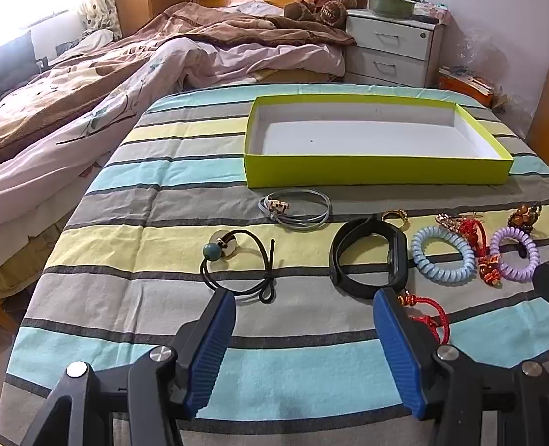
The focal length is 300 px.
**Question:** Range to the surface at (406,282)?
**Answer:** The surface at (406,282) sits about 7.1 in away.

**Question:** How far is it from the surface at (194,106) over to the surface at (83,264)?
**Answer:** About 11.9 in.

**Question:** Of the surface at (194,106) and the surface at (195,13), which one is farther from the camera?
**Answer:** The surface at (195,13), by depth.

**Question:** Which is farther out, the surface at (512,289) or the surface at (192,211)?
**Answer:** The surface at (192,211) is further away.

